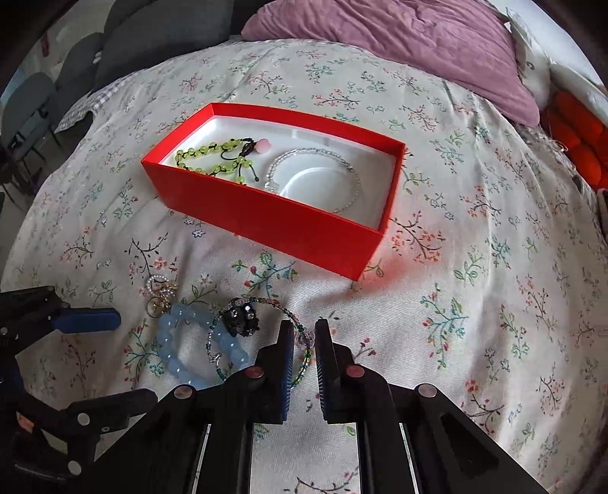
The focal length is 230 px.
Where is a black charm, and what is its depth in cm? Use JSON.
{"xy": [241, 321], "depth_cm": 13.4}
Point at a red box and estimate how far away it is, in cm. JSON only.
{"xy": [288, 227], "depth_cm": 13.2}
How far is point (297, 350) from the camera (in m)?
0.132
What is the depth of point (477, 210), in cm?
18.2
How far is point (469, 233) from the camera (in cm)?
17.0
